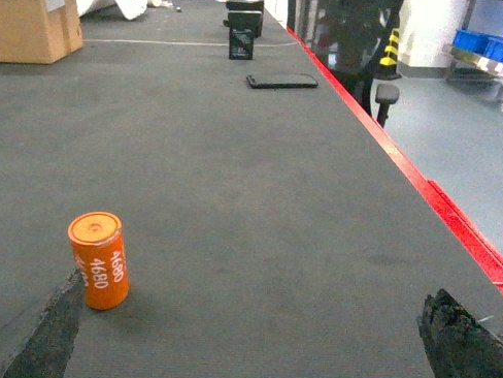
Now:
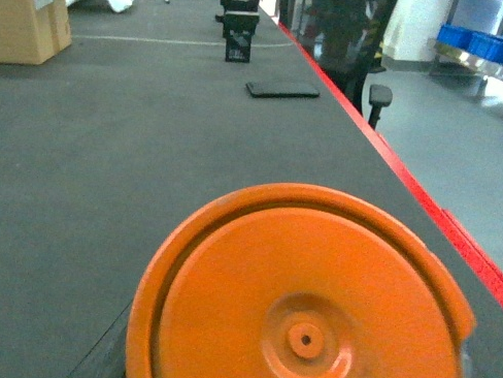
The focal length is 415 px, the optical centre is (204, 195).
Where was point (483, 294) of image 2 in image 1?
[458, 250]
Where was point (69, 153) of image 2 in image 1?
[71, 134]
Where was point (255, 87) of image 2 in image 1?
[254, 79]
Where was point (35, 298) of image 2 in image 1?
[27, 248]
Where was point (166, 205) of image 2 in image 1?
[157, 175]
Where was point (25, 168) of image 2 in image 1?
[29, 147]
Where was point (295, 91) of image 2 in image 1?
[293, 82]
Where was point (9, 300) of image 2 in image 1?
[4, 249]
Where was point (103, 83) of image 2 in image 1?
[109, 77]
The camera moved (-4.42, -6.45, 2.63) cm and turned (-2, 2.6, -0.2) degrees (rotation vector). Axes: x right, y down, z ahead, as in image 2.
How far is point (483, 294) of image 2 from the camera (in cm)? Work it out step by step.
Same point in image 1: (458, 250)
Lens distortion: small
Corrected for the turn = (458, 250) rotated by (2, -2.6, 0.2) degrees = (432, 235)
Parallax in y = 235 − 294 = -59 px
Pixels from centre = 235 − 195 = 40 px
Depth = (focal length × move down − pixels from centre × move ahead) / parallax = (415 × (-6.45) − 40 × 2.63) / (-59) = (-2676.75 − 105.2) / (-59) = -2781.95 / (-59) = 47.2 cm
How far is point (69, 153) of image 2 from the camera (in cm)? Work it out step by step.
Same point in image 1: (71, 134)
Lens distortion: small
Corrected for the turn = (71, 134) rotated by (2, -2.6, 0.2) degrees = (49, 118)
Parallax in y = 118 − 153 = -35 px
Pixels from centre = 118 − 195 = -77 px
Depth = (focal length × move down − pixels from centre × move ahead) / parallax = (415 × (-6.45) − (-77) × 2.63) / (-35) = (-2676.75 − (-202.51)) / (-35) = -2474.24 / (-35) = 70.7 cm
